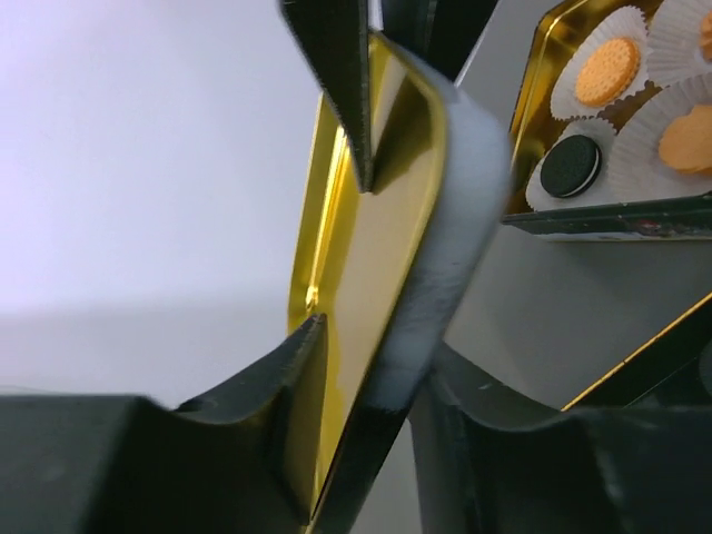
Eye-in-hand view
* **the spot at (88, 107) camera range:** 51 cm
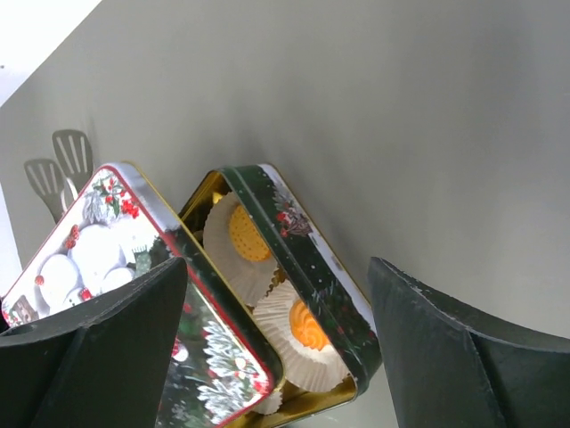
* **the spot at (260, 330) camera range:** 19 cm
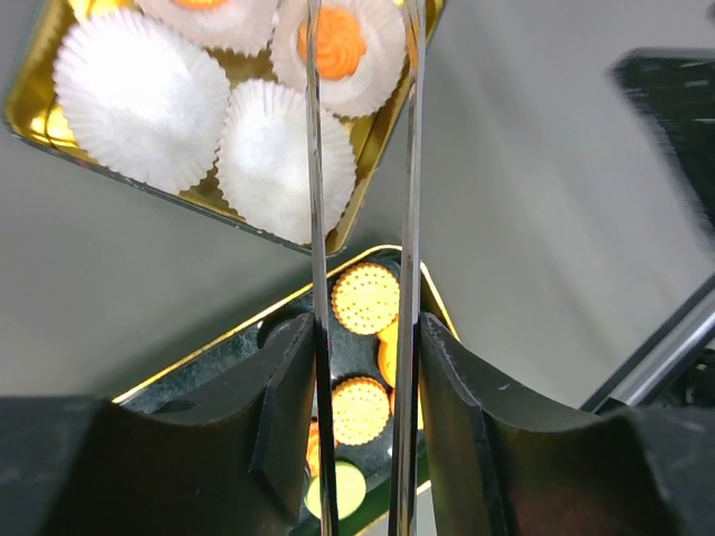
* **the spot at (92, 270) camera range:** 26 cm
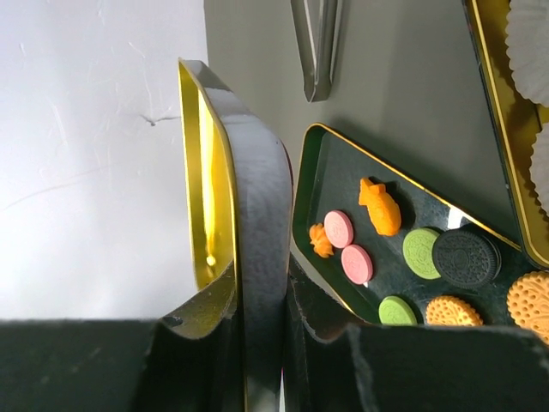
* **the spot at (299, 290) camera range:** 9 cm
